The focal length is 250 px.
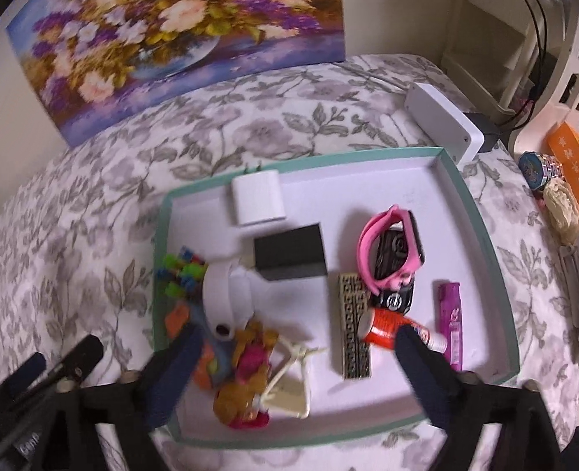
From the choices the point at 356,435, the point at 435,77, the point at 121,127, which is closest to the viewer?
the point at 356,435

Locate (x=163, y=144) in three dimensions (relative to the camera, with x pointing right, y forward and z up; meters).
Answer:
(-0.173, 0.300, 0.126)

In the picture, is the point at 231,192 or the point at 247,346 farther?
the point at 231,192

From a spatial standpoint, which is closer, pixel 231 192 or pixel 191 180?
pixel 231 192

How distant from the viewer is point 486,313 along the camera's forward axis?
0.555 ft

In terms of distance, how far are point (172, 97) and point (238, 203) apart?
0.317m

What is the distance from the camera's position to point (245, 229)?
23.2cm

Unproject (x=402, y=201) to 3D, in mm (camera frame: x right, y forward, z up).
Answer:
(109, 226, 34)

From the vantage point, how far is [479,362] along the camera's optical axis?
0.153 meters

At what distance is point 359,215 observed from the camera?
22.4 cm

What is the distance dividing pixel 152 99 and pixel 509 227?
1.849ft

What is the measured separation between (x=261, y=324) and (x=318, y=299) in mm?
50

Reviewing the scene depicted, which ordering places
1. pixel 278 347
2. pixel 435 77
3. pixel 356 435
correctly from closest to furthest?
pixel 356 435, pixel 278 347, pixel 435 77

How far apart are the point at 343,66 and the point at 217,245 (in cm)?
34.9

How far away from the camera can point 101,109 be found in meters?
0.339

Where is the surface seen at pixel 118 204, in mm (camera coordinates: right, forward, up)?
(-219, 270, 43)

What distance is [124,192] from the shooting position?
0.281 m

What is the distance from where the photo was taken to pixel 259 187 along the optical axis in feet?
0.680

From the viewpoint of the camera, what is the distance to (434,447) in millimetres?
128

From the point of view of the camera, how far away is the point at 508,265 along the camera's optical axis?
185 millimetres

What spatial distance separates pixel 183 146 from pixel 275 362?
10.89 inches

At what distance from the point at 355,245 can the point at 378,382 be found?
0.380ft
